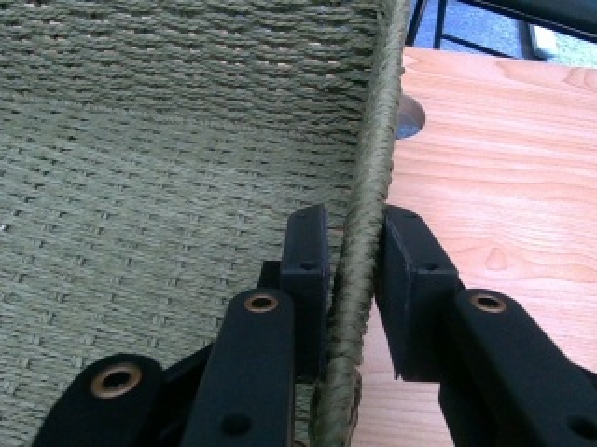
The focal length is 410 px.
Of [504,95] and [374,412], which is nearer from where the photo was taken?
[374,412]

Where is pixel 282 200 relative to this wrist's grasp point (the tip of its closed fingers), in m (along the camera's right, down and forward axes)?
(-0.021, -0.019, 0.112)

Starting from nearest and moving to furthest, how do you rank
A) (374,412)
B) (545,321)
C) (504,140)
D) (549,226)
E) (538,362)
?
1. (538,362)
2. (374,412)
3. (545,321)
4. (549,226)
5. (504,140)

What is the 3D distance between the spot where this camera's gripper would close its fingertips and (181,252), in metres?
0.119

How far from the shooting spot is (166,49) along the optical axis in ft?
0.738

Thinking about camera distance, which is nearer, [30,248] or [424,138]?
[30,248]

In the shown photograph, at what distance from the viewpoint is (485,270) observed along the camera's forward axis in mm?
210

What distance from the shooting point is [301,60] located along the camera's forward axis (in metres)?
0.214

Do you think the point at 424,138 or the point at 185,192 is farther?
the point at 424,138

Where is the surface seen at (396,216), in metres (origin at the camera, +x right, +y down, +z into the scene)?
(0.023, -0.002, 0.095)

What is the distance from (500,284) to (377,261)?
14.4 cm

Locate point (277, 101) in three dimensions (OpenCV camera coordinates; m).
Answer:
(-0.012, -0.072, 0.237)

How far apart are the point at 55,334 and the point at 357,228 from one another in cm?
16.2

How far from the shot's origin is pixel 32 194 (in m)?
0.224

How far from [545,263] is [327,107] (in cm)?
14.7

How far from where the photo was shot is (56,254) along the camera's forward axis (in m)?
0.206

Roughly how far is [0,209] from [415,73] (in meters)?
0.283

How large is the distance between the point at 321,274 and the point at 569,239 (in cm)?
20.6

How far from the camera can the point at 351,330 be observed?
78mm

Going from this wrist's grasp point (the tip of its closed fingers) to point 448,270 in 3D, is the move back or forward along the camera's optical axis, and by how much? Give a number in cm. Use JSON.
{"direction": "back", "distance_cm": 3.8}

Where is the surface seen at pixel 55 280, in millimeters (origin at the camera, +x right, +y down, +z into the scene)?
(-117, 27, 199)

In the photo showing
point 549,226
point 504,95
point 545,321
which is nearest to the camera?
point 545,321

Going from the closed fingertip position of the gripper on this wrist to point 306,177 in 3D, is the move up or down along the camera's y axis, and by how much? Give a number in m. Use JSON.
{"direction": "up", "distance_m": 0.033}

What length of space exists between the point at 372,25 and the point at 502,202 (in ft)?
0.412

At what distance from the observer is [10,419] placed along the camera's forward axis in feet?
0.546

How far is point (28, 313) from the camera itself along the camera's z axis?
19.0cm

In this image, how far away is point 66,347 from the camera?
182 millimetres
